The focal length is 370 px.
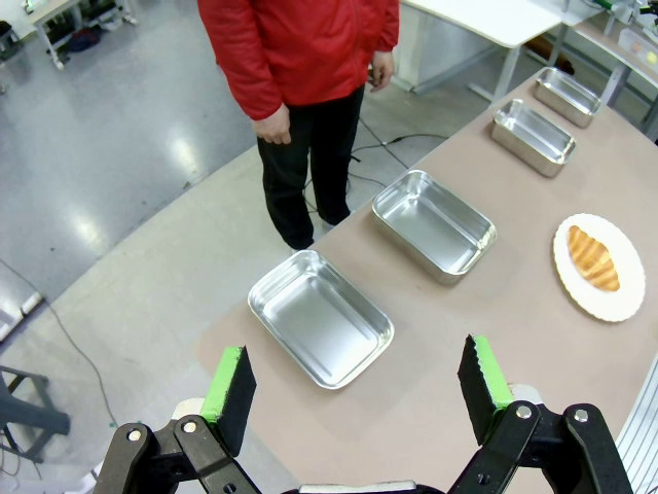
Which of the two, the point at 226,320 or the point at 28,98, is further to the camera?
the point at 28,98

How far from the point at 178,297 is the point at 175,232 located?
35.2 centimetres

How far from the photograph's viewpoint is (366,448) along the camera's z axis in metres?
0.445

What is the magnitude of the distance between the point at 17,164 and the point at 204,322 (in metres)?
2.128

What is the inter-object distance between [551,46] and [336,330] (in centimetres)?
290.4

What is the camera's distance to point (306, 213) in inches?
55.63

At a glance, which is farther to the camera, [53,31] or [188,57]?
[53,31]

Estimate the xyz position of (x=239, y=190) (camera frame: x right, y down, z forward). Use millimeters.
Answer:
(-451, -309, 1812)

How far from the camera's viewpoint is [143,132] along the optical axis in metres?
2.086

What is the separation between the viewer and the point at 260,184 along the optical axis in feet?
5.977

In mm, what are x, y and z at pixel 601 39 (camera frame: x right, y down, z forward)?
(1141, -892, 1073)

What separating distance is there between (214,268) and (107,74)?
2.272m

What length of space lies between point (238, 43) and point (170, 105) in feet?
6.315

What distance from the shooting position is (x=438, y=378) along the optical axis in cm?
49.1

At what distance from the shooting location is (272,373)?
501mm

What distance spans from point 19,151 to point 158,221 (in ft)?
5.691

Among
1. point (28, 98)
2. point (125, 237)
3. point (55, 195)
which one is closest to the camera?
point (125, 237)

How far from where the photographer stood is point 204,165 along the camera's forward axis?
1910 mm

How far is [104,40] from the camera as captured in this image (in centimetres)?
290.9

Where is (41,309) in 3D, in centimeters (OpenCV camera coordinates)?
(-146.8, 28.7, 149.0)

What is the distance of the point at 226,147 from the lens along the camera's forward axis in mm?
1966

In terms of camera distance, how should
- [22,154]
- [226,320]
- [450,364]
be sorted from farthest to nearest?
[22,154]
[226,320]
[450,364]

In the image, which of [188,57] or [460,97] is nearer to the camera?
[460,97]
